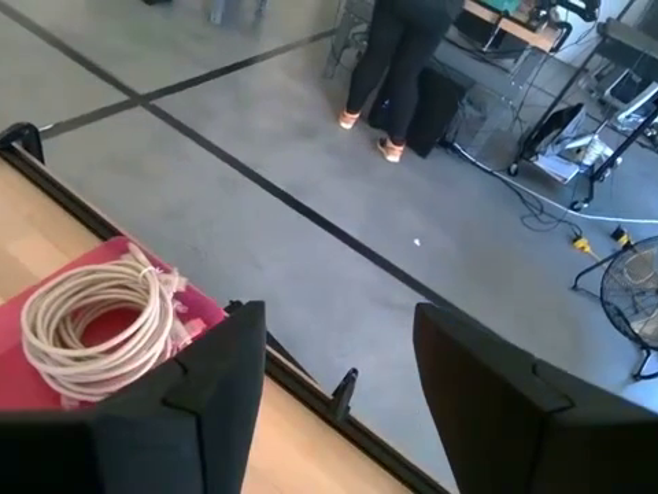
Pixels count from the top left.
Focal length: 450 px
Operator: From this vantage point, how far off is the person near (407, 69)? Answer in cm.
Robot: Close to 246.3 centimetres.
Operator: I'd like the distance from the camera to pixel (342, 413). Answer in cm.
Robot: Somewhere near 55.5 centimetres.
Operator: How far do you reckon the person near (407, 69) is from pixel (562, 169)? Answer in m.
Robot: Roughly 1.468 metres.
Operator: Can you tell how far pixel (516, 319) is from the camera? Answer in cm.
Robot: The depth is 218.1 centimetres.
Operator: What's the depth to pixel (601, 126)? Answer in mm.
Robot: Close to 3292 millimetres.
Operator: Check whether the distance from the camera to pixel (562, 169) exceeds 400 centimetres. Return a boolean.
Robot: False
